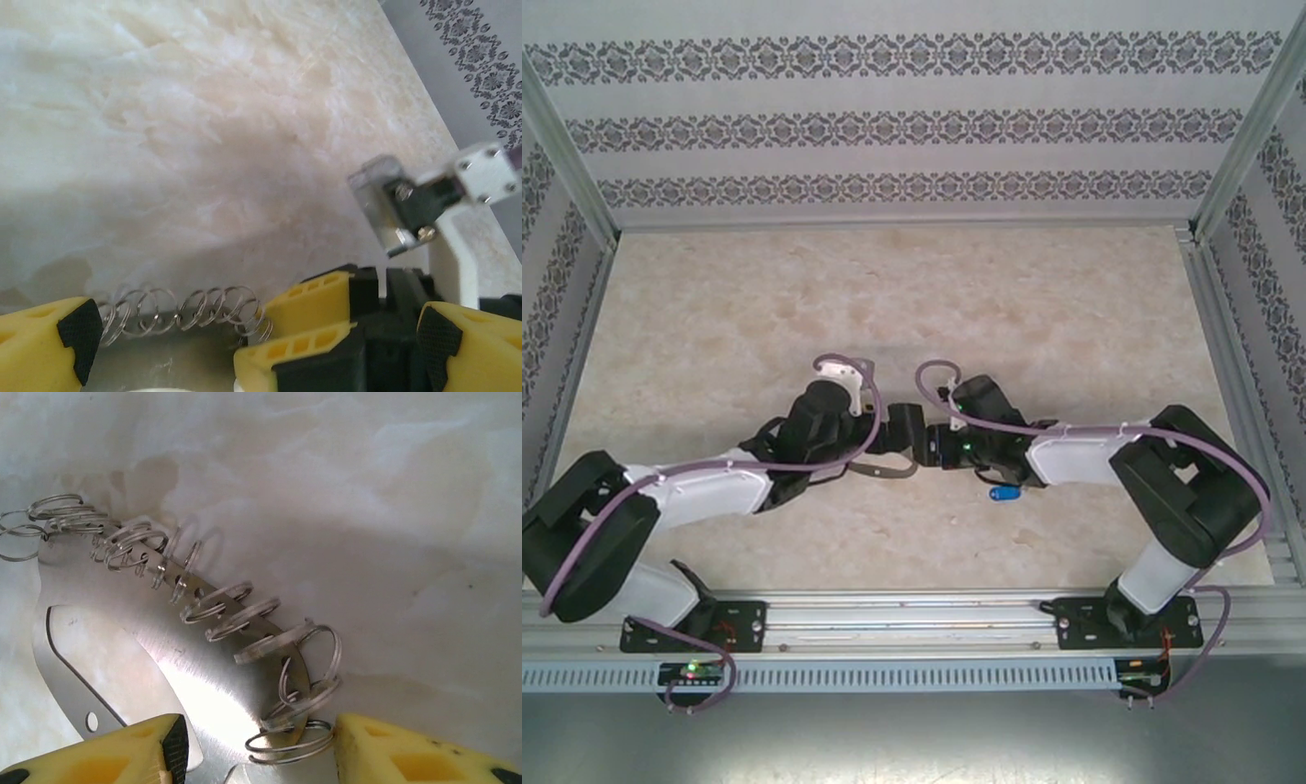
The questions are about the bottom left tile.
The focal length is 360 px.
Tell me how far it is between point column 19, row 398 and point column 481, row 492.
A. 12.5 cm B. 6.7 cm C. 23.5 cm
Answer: C
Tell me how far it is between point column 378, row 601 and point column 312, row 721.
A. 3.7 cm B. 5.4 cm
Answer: A
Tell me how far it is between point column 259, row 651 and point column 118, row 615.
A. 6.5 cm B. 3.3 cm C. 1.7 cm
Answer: A
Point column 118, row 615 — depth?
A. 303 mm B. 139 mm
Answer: B
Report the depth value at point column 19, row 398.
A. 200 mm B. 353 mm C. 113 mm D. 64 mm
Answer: A
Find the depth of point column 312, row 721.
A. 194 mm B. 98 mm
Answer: B
